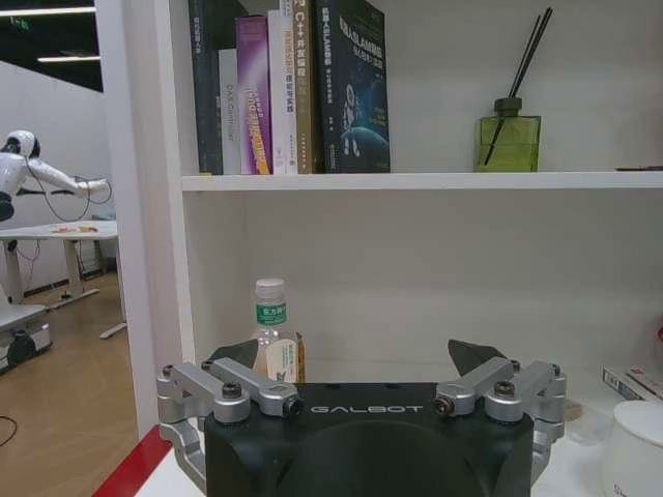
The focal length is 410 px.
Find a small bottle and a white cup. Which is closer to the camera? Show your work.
Small bottle: pixel (508, 135), depth ~ 63.7 cm
White cup: pixel (634, 455), depth ~ 39.6 cm
Compare the depths: 39.6 < 63.7
Closer to the camera: white cup
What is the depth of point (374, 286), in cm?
74.6
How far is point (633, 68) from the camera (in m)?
0.634
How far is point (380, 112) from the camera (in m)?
0.647
